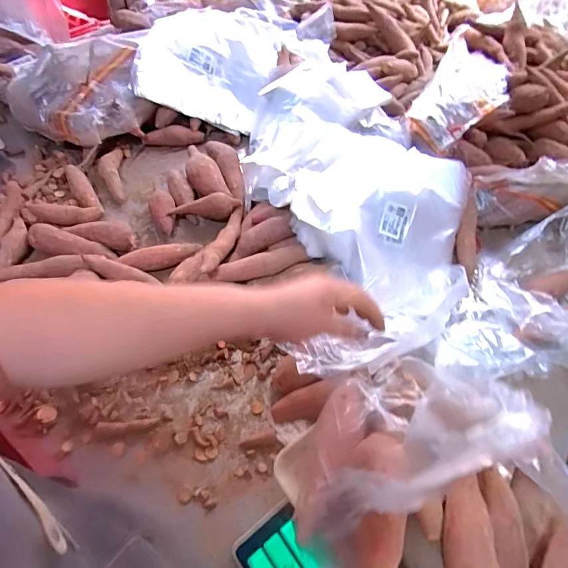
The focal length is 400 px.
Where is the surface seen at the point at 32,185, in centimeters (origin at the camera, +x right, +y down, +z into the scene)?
(-50.1, -19.6, 80.3)

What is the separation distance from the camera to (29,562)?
0.656 feet

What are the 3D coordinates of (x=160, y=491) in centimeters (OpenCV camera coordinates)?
(-15.4, 25.9, 50.2)

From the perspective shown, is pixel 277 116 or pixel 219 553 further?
pixel 277 116

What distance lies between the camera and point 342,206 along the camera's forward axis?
662 mm

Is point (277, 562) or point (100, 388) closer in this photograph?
point (277, 562)

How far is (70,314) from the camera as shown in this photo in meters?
0.321

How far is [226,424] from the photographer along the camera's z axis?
56.0cm

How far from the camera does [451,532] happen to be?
35.1 cm

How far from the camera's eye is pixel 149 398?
1.882ft

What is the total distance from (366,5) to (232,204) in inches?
26.34

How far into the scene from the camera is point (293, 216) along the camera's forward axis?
0.669 metres

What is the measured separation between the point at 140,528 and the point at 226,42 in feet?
3.286

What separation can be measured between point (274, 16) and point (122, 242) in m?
0.774

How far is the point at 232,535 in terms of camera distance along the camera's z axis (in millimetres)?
471

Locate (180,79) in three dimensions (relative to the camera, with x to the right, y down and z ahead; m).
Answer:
(-0.231, -0.456, 0.898)

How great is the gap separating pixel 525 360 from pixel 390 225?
11.34 inches

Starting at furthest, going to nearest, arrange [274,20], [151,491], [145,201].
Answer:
[274,20]
[145,201]
[151,491]

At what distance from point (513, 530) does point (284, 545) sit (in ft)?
0.748

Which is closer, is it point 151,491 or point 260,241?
point 151,491

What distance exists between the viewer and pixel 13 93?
852 millimetres

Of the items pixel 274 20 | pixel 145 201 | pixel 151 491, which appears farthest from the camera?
pixel 274 20

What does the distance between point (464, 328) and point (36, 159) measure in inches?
37.03
